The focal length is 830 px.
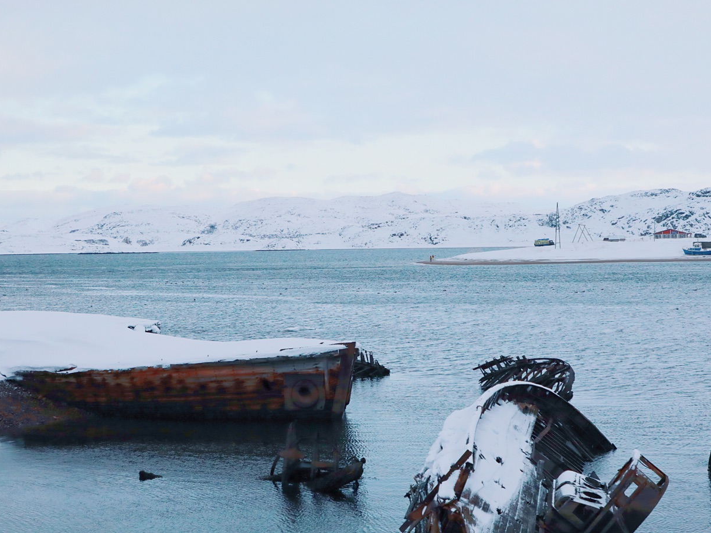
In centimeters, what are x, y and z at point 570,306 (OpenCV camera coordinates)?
(1928, 365, 7439)

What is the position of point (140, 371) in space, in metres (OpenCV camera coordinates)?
(-7.10, 3.48, 27.18)

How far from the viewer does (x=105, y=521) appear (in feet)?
56.0

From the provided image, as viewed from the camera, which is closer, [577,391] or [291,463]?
[291,463]

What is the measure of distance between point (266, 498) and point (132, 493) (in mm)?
3186

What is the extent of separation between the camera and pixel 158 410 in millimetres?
27010

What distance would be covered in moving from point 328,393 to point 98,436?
7.21 m

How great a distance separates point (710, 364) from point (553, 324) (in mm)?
20053

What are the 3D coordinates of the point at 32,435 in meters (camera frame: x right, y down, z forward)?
(-9.78, 5.13, 24.88)

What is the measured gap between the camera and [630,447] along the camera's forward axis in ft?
76.5

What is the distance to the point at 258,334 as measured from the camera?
171 ft

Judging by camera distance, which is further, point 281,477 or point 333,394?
point 333,394

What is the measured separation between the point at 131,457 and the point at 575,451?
11987 mm

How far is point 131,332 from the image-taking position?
31067 mm

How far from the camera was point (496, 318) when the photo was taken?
63910mm

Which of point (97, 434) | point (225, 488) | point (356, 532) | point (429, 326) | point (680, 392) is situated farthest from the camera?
point (429, 326)

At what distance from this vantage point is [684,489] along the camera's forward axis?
62.4ft

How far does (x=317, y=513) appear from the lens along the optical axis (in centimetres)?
1749

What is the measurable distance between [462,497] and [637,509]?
3.82 metres

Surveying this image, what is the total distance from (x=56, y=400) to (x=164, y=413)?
12.3 ft

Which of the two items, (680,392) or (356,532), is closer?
(356,532)

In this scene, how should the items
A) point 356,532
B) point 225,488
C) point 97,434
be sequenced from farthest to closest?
point 97,434 → point 225,488 → point 356,532

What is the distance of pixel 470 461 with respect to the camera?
14977 millimetres
